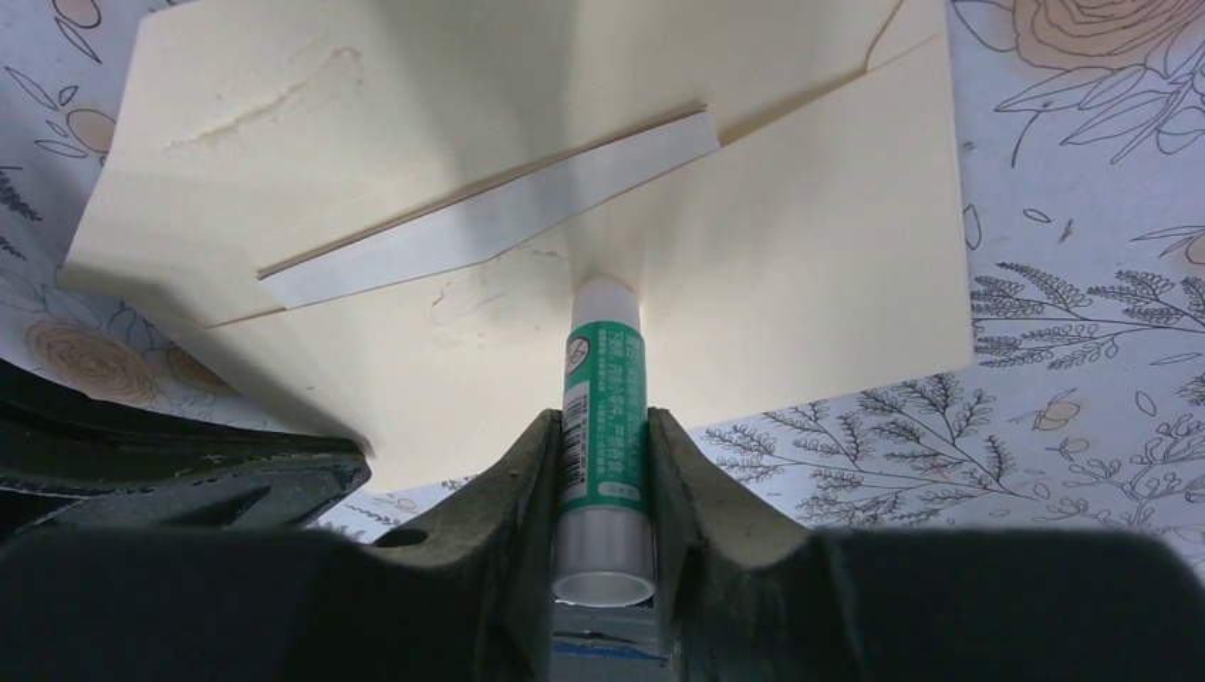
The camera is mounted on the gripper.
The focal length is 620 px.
Depth comparison between the white strip and the envelope located at 320,112: which is farther?
The white strip
How far off is the white strip located at 454,237 from the glue stick located at 604,576 (millimetres)?
91 mm
How broad is the white strip (millimetres)?
15 mm
Give your best guess for how wide the glue stick is. Measure in millimetres.
17 mm
